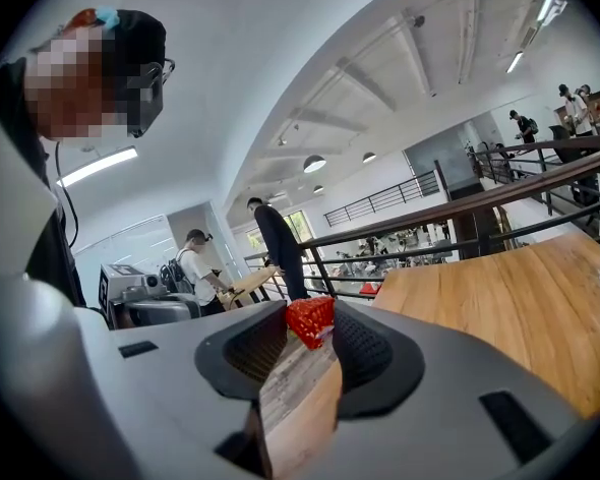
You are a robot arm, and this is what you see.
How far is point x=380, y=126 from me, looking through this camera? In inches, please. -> The camera is 149.3 in from point x=380, y=126.
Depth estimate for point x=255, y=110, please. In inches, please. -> Estimated at 39.9 in.
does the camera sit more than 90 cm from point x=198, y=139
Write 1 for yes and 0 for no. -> 1
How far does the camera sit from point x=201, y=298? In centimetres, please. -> It's roughly 130.3 cm from the lens.
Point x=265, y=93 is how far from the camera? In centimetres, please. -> Estimated at 85.4 cm.
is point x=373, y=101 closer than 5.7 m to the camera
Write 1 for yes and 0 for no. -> 1
